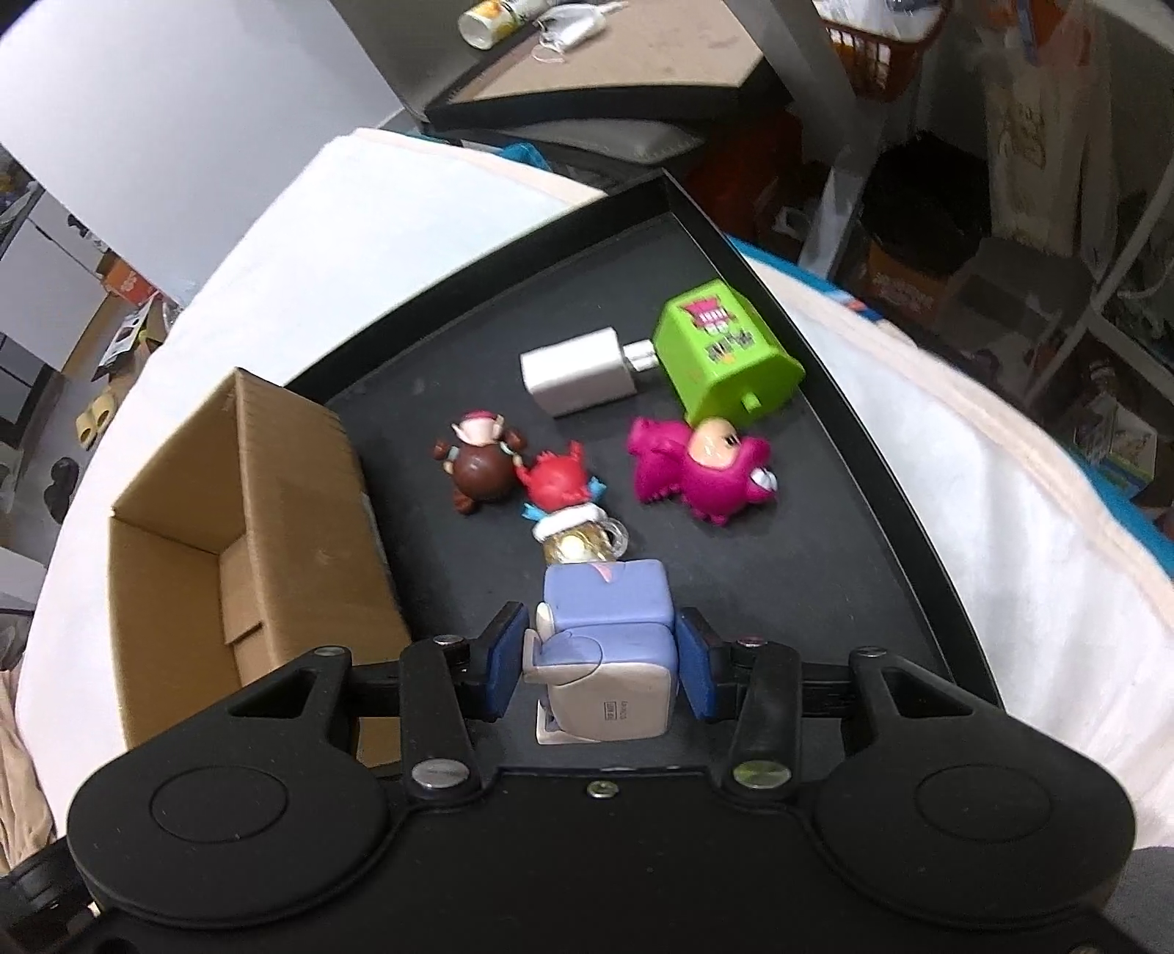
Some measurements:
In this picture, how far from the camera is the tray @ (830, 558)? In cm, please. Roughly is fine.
22 centimetres.
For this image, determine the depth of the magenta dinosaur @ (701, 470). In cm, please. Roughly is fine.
22 centimetres.
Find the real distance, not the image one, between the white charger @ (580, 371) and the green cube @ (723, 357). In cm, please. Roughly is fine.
7 centimetres.
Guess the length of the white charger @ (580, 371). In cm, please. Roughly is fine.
6 centimetres.
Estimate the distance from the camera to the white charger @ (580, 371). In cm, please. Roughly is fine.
24 centimetres.
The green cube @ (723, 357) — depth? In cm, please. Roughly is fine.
21 centimetres.
